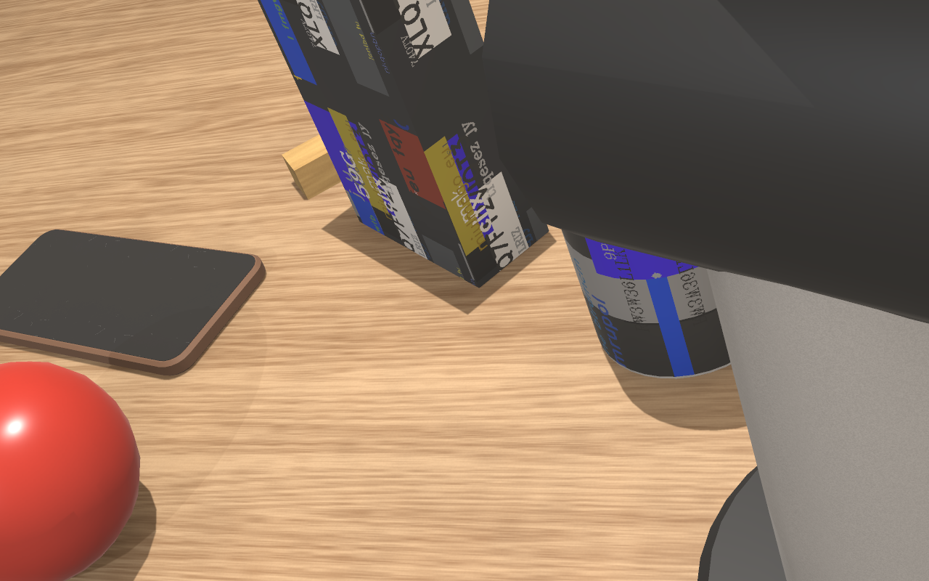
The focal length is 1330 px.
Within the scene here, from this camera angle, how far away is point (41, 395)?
44.6cm

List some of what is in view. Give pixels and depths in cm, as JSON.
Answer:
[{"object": "phone", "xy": [123, 298], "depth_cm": 58.6}]

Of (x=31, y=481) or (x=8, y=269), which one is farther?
(x=8, y=269)

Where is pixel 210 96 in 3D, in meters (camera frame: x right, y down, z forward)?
(-0.138, -0.106, 0.722)

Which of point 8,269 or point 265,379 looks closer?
point 265,379

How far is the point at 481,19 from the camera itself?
0.69 metres

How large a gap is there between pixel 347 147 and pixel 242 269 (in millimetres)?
76

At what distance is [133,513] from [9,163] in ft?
1.04

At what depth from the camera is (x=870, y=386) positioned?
0.812ft

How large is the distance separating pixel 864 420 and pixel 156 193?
473 mm

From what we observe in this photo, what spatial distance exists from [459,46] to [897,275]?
11.51 inches

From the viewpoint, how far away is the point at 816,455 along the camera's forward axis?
269 millimetres

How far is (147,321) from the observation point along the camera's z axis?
567 mm

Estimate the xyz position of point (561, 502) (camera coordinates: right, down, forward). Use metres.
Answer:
(0.032, 0.069, 0.433)

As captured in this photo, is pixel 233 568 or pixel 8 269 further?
pixel 8 269

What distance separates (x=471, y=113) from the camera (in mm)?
492

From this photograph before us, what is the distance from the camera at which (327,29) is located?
1.583ft

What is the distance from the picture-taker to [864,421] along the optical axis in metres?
0.26
